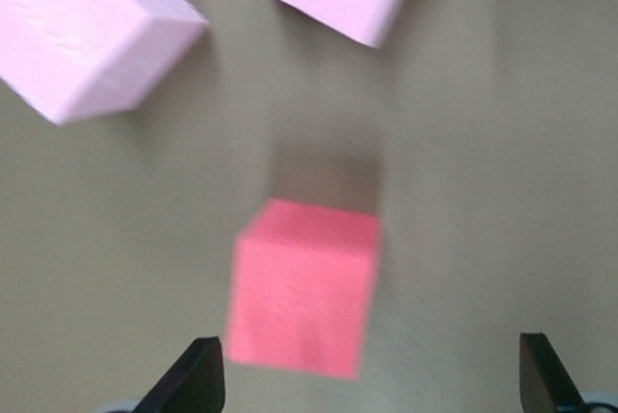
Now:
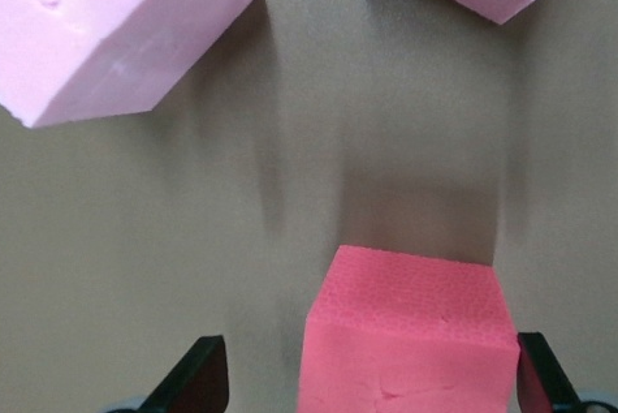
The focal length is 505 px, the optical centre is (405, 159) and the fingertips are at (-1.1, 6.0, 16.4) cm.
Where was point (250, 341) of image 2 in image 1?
[210, 271]
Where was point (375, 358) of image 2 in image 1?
[282, 266]
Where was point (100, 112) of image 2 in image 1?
[99, 112]
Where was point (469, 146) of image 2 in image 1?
[357, 130]
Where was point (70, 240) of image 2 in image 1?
[76, 202]
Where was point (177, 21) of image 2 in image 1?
[150, 53]
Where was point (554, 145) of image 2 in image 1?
[415, 128]
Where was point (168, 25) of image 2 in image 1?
[143, 56]
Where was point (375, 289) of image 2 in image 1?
[289, 226]
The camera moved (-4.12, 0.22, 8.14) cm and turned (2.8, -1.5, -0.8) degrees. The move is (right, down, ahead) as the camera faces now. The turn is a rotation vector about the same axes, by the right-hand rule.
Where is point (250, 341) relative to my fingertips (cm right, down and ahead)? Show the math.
In image 1: (210, 271)
Lens distortion: small
With the camera's turn undone = (210, 271) rotated by (-2.8, 1.5, 0.8) degrees = (221, 293)
Disparity in y = 293 - 341 = -48 px
Pixels from centre = 293 - 159 = 134 px
Depth = (focal length · move down - pixels from centre · move ahead) / disparity = (505 · 0.22 - 134 · 8.14) / (-48) = (111.1 - 1090.76) / (-48) = -979.66 / (-48) = 20.4 cm
Right of the camera = (x - centre x) · depth / focal length = (250 - 405) · 20.4 / 505 = -6.3 cm
Down from the camera = (y - centre y) · depth / focal length = (341 - 159) · 20.4 / 505 = 7.4 cm
Offset = (right, down, depth) - fingertips = (-6.3, 7.4, 20.4) - (-1.1, 6.0, 16.4) = (-5.2, 1.4, 4.0) cm
If I closed now, would that point be between the fingertips? no
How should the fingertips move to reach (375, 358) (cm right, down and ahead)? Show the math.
In image 1: (282, 266)
Lens distortion: small
With the camera's turn undone = (282, 266) rotated by (-2.8, 1.5, 0.8) degrees = (293, 290)
Disparity in x = 293 - 375 = -82 px
Pixels from centre = 293 - 405 = -112 px
Depth = (focal length · move right - pixels from centre · move ahead) / disparity = (505 · (-4.12) - (-112) · 8.14) / (-82) = (-2080.6 - (-911.68)) / (-82) = -1168.92 / (-82) = 14.3 cm
Right of the camera = (x - centre x) · depth / focal length = (375 - 405) · 14.3 / 505 = -0.8 cm
Down from the camera = (y - centre y) · depth / focal length = (358 - 159) · 14.3 / 505 = 5.6 cm
Offset = (right, down, depth) - fingertips = (-0.8, 5.6, 14.3) - (-1.1, 6.0, 16.4) = (0.3, -0.4, -2.1) cm
If I closed now, would that point be between the fingertips? yes
